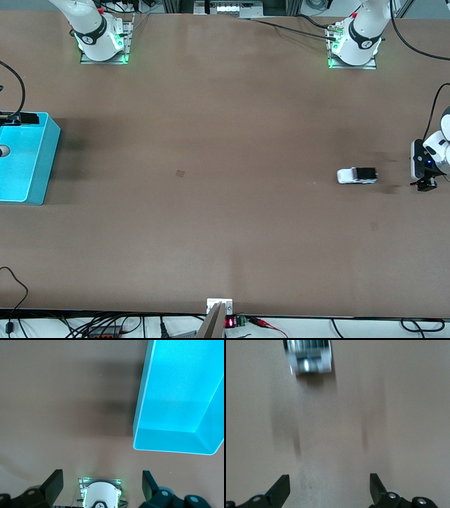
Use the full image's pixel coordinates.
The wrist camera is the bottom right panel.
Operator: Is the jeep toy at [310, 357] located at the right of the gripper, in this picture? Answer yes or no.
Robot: no
